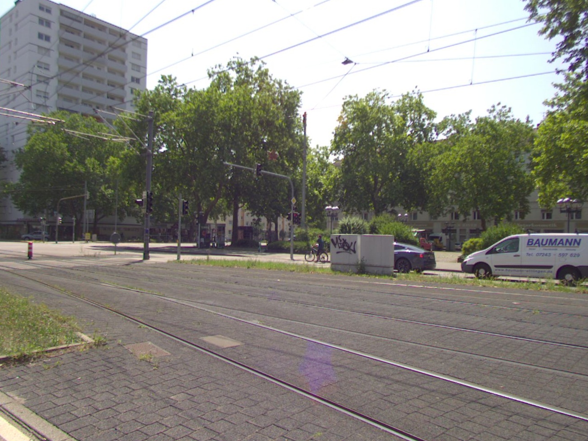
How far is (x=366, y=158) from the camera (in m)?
62.9

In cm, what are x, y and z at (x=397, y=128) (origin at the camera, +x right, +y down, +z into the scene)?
(1503, -1307, 6747)

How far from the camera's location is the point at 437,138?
68.7 metres

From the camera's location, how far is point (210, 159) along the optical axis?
45.2 m

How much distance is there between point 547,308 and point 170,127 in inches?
1512

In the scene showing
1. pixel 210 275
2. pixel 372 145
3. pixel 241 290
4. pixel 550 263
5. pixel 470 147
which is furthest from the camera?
pixel 372 145

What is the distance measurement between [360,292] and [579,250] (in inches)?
411

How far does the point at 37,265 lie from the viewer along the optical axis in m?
17.5

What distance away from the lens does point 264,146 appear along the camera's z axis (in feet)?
178

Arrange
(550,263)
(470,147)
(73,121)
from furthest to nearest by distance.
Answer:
(73,121)
(470,147)
(550,263)

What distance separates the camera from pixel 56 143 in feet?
229

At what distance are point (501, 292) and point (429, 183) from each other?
49.8 meters

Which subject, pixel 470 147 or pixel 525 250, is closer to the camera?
pixel 525 250

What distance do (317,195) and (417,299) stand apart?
199 feet

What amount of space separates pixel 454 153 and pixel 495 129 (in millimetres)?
5637

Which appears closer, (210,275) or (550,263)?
(210,275)

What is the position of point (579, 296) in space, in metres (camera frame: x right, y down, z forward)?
(7.23, 1.87, 11.94)

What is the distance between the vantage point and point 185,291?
10453 millimetres

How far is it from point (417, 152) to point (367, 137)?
7.02 meters

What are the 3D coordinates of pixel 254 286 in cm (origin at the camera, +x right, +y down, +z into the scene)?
(-106, 172, 1212)

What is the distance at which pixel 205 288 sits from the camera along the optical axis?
11.5 metres

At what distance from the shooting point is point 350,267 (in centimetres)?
1686

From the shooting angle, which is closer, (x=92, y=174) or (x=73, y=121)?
(x=92, y=174)
